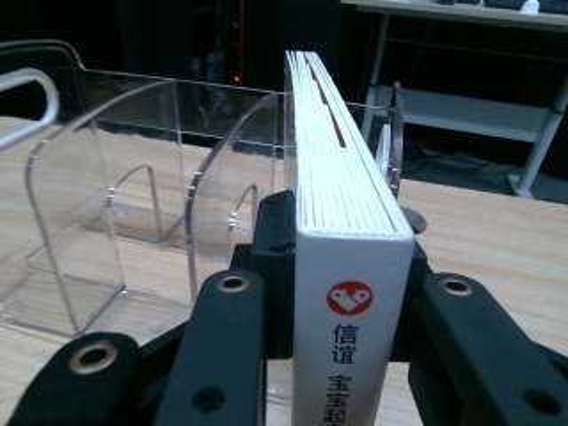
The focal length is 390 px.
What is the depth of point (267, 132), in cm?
26.2
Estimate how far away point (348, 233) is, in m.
0.07
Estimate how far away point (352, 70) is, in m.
1.69
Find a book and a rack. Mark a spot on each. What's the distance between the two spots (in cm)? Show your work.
Book: at (339, 178), depth ≈ 8.4 cm
Rack: at (82, 187), depth ≈ 21.0 cm
Gap in the image plane ≈ 12.5 cm
Depth gap = 21.0 − 8.4 = 12.6 cm
Total distance = √(gap in the image plane² + depth gap²) = √(12.5² + 12.6²) = 17.7 cm
